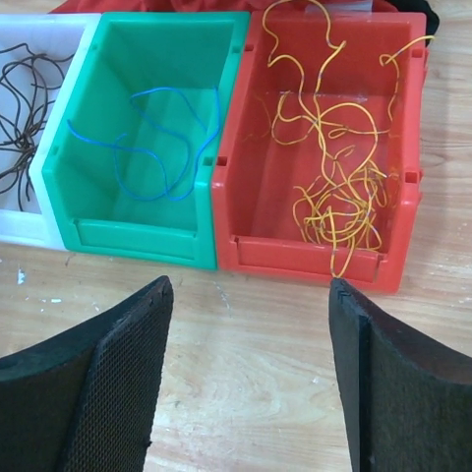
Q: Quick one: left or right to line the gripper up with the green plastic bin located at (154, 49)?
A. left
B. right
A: A. left
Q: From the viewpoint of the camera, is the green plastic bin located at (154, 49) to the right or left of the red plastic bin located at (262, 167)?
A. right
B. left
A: B. left
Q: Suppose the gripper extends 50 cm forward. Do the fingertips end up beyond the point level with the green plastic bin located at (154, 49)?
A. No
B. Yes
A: B. Yes
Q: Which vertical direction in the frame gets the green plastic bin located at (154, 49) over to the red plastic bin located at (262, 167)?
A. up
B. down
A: B. down
